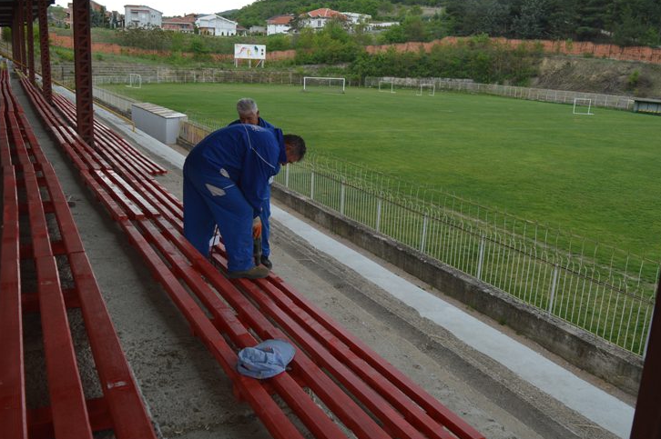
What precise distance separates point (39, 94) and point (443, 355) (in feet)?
77.7

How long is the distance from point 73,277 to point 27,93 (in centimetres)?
2434

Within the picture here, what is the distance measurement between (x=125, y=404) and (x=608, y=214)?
13.5 metres

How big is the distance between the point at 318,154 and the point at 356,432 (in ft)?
57.6

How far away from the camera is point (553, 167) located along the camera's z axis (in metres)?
20.3

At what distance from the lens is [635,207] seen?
1488cm

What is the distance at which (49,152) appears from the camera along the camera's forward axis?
40.8 ft

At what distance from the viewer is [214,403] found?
3644mm

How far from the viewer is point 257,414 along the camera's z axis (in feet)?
11.2

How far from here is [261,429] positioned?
3436 millimetres

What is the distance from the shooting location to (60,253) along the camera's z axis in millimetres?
5548

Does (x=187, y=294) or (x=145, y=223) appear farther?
(x=145, y=223)

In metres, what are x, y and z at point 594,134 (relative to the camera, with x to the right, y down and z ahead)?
(13.69, -4.39, 31.23)

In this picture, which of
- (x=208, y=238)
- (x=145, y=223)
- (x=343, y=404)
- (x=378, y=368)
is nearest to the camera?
(x=343, y=404)

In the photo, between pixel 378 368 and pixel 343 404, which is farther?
pixel 378 368

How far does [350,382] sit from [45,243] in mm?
2985

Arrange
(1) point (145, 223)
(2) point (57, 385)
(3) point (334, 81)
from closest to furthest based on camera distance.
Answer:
(2) point (57, 385)
(1) point (145, 223)
(3) point (334, 81)

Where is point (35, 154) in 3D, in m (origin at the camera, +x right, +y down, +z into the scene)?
(-4.99, -1.11, 10.02)

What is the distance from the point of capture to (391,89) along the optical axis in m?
72.9

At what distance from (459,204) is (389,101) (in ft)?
124

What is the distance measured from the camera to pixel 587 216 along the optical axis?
1379 cm

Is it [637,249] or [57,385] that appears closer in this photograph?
[57,385]

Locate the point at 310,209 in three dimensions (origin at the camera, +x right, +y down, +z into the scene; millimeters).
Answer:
(-453, -222, 13172)
